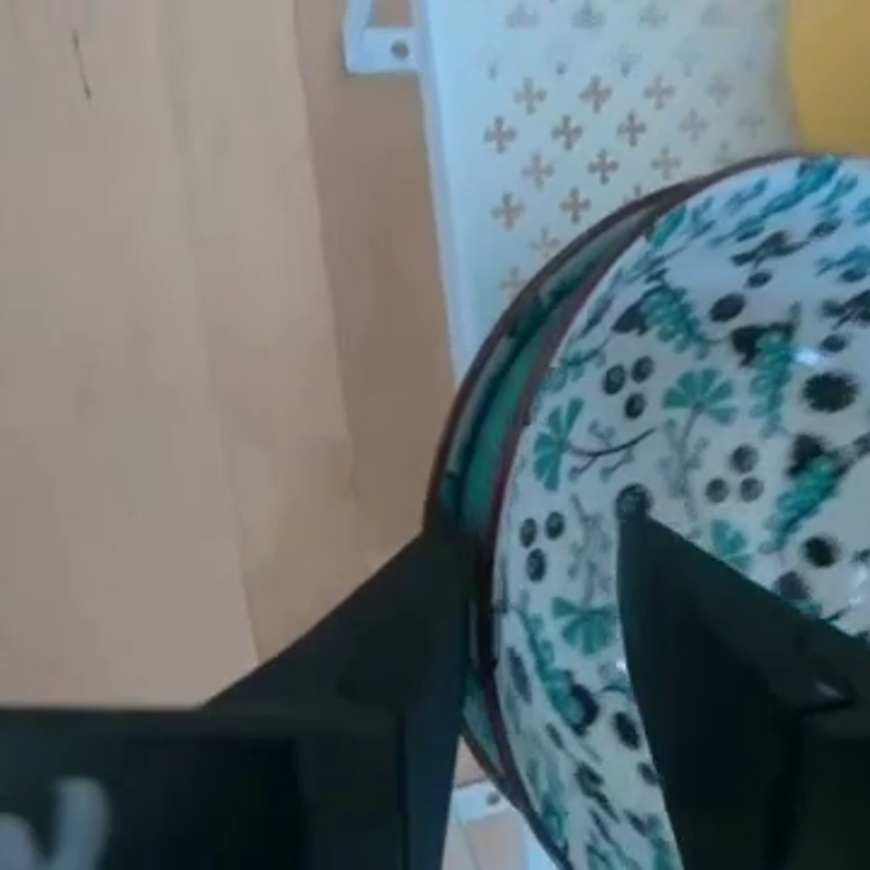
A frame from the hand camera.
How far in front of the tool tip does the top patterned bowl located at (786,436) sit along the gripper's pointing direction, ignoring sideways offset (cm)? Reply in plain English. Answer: To be level with the top patterned bowl located at (786,436), the gripper must still advance 5.8cm.
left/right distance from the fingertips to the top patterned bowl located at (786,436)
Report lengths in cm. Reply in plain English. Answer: Taken left-right from the claw, the top patterned bowl located at (786,436) is located 5.5cm right.
